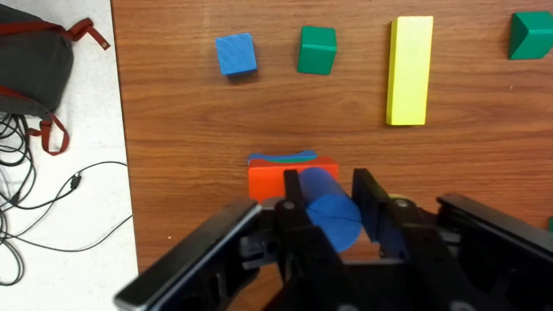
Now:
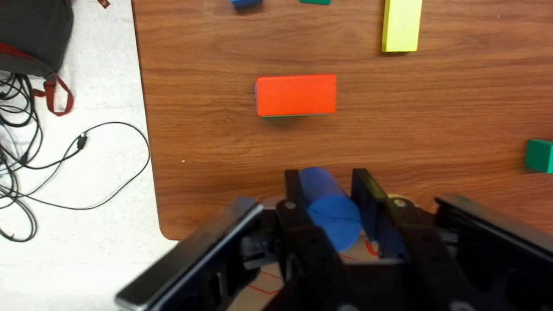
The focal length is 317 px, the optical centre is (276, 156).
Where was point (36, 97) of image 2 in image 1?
[31, 137]
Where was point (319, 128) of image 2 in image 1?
hidden
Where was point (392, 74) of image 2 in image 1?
[398, 146]
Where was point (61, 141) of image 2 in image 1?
[55, 181]
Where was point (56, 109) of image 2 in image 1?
[51, 149]
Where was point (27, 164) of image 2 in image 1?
[18, 204]
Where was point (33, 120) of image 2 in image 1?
[26, 159]
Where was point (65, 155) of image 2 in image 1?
[58, 195]
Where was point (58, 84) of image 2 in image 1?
[54, 124]
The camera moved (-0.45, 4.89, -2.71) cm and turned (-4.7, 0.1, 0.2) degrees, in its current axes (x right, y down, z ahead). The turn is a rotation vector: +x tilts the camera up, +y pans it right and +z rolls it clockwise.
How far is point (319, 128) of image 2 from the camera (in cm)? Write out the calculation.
Same point in image 1: hidden, so can't triangulate
Depth ≈ 33.2 cm
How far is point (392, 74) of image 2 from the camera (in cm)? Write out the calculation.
Same point in image 1: (398, 146)
Lens distortion: small
Without the rotation = (398, 146) rotated by (4.7, -0.1, -0.2) degrees = (398, 119)
Parallax in y = 119 − 74 = 45 px
Pixels from centre = 119 − 156 = -37 px
Depth = (focal length × move down − pixels from centre × move ahead) ÷ parallax = (317 × 4.89 − (-37) × (-2.71)) ÷ 45 = (1550.13 − 100.27) ÷ 45 = 1449.86 ÷ 45 = 32.2 cm
